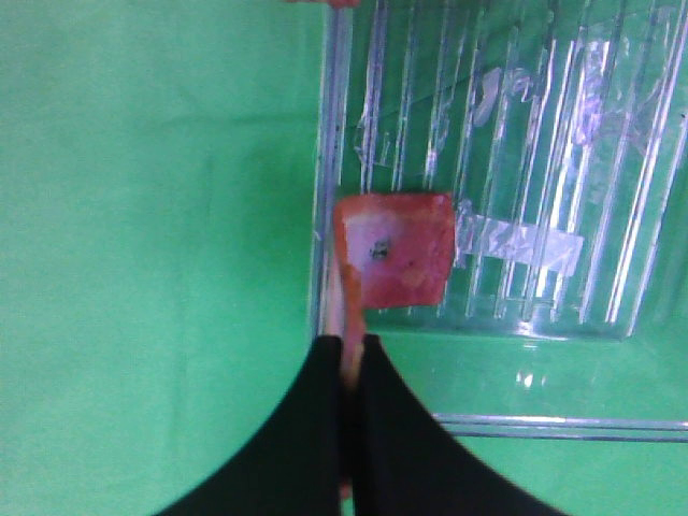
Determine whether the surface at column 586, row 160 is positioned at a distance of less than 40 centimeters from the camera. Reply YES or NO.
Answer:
YES
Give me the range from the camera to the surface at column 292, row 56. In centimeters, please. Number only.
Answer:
17.1
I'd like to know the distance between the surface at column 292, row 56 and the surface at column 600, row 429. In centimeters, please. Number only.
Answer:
19.2
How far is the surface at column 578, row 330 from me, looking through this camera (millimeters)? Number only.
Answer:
206
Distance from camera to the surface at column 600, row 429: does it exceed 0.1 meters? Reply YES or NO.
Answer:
YES
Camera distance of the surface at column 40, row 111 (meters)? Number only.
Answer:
0.172
